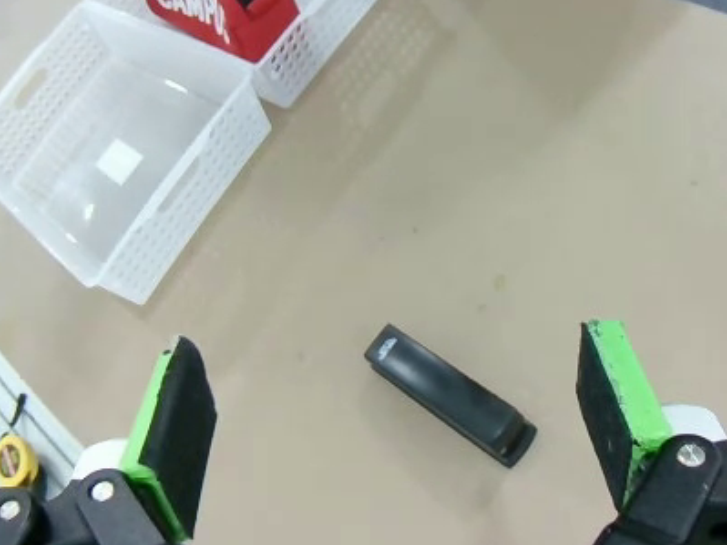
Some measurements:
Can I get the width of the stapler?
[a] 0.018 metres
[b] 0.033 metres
b
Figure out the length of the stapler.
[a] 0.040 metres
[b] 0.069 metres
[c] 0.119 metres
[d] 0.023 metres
c
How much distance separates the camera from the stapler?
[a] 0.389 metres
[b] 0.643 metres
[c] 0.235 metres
a
